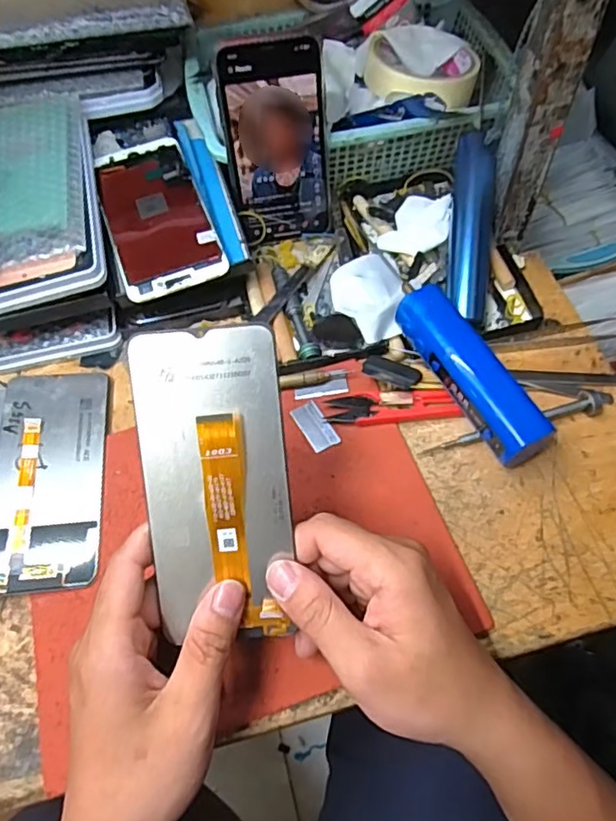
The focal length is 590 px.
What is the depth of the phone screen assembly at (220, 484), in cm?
28.9
